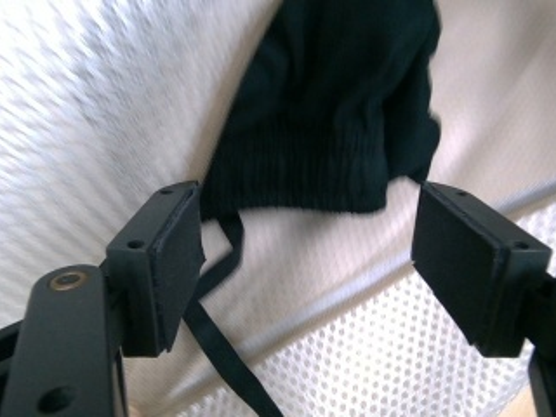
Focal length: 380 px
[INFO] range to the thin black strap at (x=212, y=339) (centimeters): 13
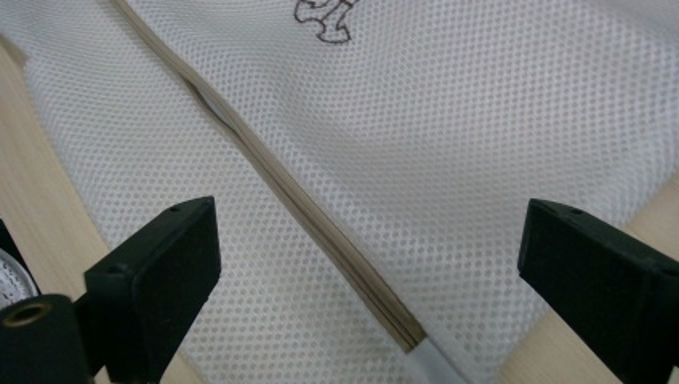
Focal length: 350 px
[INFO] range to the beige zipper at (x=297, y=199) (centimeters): 17
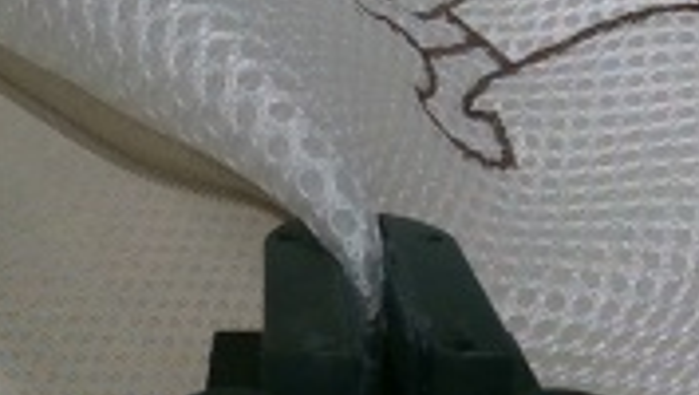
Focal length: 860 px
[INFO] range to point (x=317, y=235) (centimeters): 11
